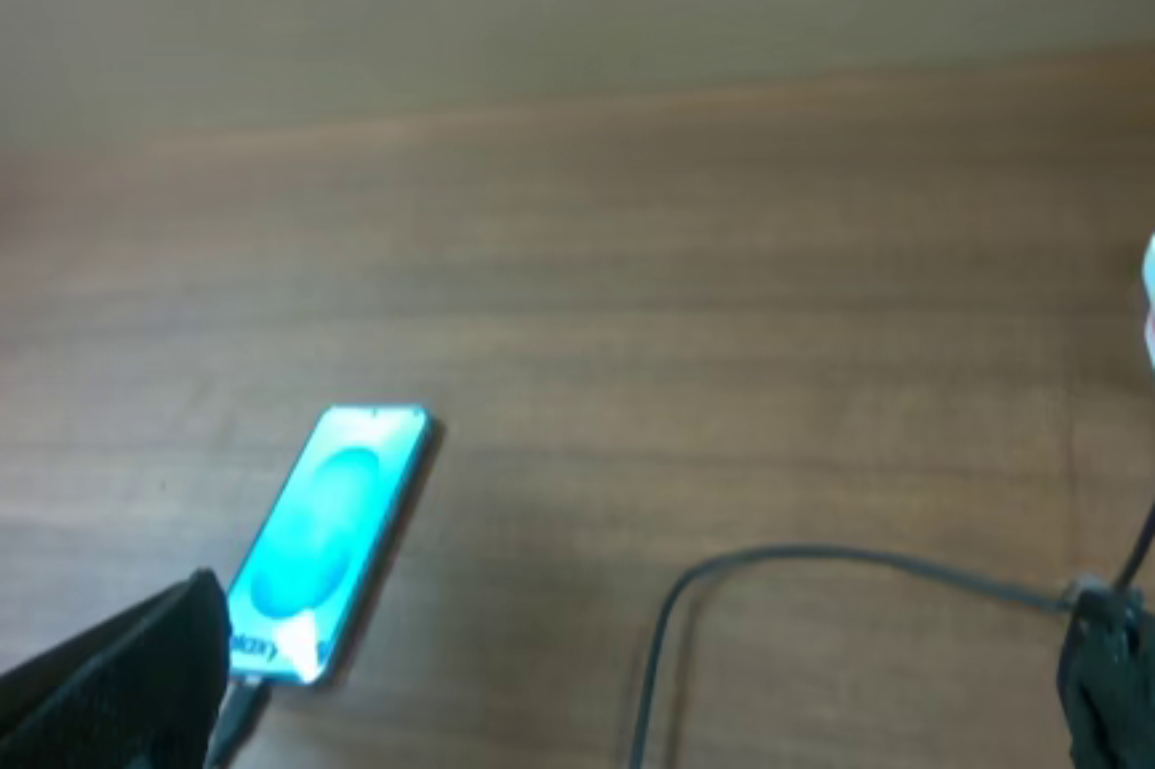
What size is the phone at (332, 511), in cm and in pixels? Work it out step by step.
Actual size ≈ 14.3 cm
Edges: (261, 676), (378, 407)
Size in the image = √((378 − 261)² + (676 − 407)²) = 293 px
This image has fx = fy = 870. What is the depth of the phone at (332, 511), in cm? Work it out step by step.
Distance = focal length × actual size ÷ size in the image = 870 × 14.3 ÷ 293 = 42.5 cm
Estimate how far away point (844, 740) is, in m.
0.314
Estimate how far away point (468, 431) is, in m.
0.456
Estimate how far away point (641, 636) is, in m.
0.358
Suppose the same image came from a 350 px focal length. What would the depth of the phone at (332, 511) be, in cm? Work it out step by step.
Distance = focal length × actual size ÷ size in the image = 350 × 14.3 ÷ 293 = 17.1 cm
